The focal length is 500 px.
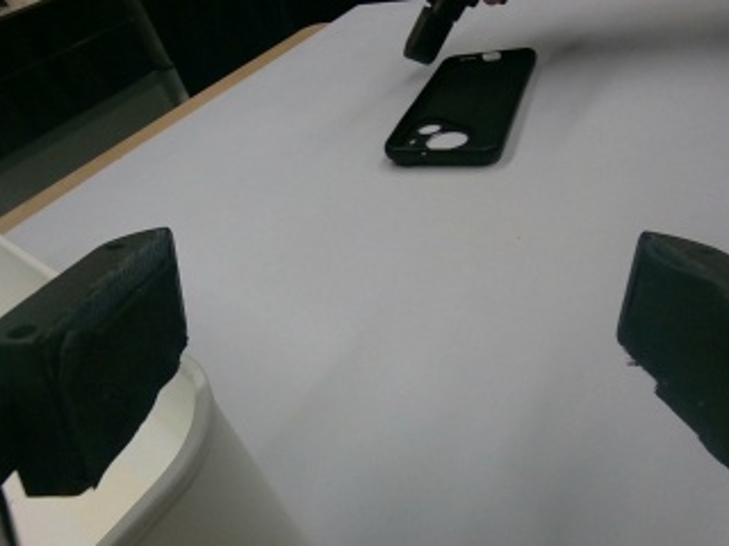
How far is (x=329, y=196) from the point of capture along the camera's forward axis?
0.328 meters

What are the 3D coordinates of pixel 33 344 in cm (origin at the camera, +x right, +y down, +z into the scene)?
(-4.2, 0.9, 6.2)

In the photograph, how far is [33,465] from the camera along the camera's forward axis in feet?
0.223

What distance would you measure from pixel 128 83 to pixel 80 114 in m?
0.226

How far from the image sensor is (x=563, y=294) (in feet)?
0.715

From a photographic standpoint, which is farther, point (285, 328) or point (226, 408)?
point (285, 328)

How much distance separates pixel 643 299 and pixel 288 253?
226 millimetres

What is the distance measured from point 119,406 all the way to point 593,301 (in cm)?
19.2

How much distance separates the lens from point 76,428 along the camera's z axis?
67 mm

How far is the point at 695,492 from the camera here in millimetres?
148

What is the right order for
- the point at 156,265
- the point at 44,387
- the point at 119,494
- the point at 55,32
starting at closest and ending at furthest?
the point at 44,387, the point at 156,265, the point at 119,494, the point at 55,32

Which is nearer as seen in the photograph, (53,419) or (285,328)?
(53,419)

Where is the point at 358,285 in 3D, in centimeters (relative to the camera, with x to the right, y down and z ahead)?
(-0.3, 0.6, 25.6)

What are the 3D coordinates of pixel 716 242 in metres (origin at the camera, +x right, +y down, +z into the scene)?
(0.158, -0.014, 0.219)

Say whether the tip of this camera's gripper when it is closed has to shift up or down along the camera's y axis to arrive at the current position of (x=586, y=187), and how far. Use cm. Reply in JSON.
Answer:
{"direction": "up", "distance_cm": 4.9}

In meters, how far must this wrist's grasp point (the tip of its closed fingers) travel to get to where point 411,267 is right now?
0.145

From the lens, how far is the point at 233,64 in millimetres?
2403

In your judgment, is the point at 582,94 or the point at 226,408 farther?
the point at 582,94

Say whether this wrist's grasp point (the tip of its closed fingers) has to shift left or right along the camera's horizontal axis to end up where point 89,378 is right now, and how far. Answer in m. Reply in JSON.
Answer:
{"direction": "left", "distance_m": 0.050}

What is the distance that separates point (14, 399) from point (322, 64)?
1.726 ft

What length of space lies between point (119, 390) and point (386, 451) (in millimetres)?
126

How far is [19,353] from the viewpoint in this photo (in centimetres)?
6.2

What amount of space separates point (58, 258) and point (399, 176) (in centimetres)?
25.2

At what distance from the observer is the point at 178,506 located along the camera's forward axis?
0.308 ft

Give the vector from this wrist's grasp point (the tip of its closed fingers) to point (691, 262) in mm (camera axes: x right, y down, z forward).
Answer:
(41, -4, -34)

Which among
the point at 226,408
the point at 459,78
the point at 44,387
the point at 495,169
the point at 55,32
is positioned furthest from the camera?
the point at 55,32

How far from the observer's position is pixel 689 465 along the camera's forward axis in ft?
0.507
